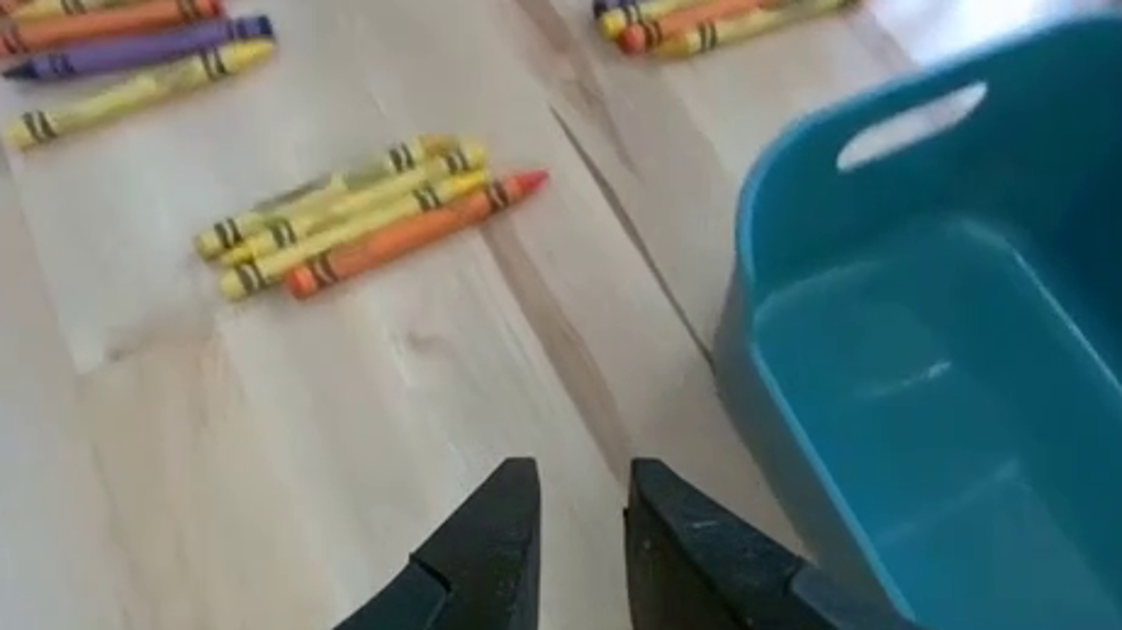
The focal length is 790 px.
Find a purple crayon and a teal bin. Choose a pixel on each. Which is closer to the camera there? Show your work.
Purple crayon: at (139, 49), depth ≈ 27.4 cm
Teal bin: at (1008, 346), depth ≈ 24.5 cm
Compare the depths: 24.5 < 27.4
Closer: teal bin
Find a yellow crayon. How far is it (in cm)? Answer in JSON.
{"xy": [247, 278], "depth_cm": 24.5}
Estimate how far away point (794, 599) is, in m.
0.068
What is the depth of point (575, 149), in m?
0.272
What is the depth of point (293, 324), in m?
0.246
